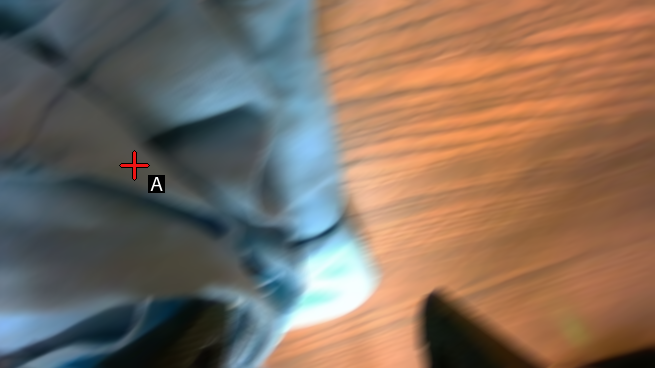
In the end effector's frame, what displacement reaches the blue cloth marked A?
left 0.043 m, up 0.044 m, back 0.002 m

